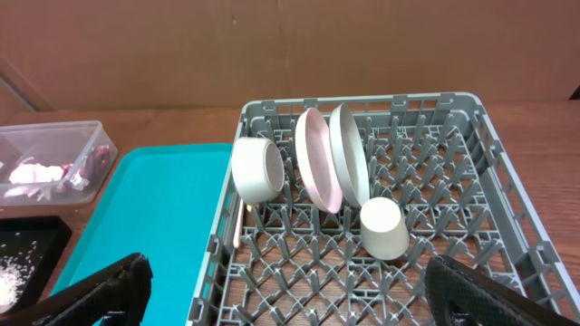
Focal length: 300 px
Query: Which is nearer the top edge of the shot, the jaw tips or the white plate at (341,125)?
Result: The white plate at (341,125).
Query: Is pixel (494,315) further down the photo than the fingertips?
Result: Yes.
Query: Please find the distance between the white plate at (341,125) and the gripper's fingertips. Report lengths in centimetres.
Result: 38.1cm.
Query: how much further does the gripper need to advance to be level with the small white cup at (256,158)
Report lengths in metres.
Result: 0.341m.
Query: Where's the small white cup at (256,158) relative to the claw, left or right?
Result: Left.
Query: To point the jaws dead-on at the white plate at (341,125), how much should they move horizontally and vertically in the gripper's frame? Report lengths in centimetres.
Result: Right: 8.1cm, down: 6.7cm.
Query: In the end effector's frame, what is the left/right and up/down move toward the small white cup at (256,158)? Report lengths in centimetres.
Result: Left: 4.9cm, down: 11.1cm.
